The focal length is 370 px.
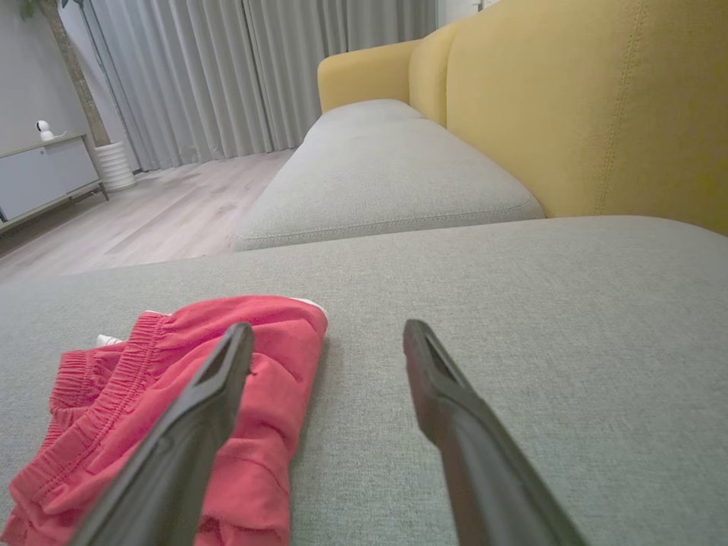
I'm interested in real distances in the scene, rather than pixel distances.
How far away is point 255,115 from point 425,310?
3.823 metres

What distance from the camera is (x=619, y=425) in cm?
20.4

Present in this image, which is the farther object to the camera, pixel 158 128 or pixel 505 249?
pixel 158 128

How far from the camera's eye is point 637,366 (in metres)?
0.238

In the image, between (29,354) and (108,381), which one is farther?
(29,354)

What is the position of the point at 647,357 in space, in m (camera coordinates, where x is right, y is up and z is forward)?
(0.177, -0.053, 0.245)

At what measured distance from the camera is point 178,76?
3.456 meters

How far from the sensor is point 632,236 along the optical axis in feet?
1.339

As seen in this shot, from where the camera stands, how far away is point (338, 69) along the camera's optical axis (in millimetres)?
2636

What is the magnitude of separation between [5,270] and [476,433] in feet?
7.994

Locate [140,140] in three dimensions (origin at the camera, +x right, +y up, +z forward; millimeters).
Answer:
(-2288, 1367, 3691)

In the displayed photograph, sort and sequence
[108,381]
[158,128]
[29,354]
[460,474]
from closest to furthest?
[460,474]
[108,381]
[29,354]
[158,128]

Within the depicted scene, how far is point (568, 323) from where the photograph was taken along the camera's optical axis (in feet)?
0.917

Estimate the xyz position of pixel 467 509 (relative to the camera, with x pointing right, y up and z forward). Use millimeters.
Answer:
(19, -42, 65)

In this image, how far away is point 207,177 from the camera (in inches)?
118.86

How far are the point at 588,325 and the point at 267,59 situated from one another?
3.843 meters

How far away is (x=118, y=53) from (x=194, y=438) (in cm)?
447.8

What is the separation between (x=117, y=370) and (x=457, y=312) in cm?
23.8

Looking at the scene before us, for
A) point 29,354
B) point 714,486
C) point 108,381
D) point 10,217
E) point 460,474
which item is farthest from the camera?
point 10,217

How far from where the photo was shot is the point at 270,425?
0.183 metres

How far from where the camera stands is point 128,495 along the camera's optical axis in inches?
2.06

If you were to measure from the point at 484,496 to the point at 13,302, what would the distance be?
58.5 centimetres

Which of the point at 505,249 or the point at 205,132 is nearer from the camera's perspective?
the point at 505,249
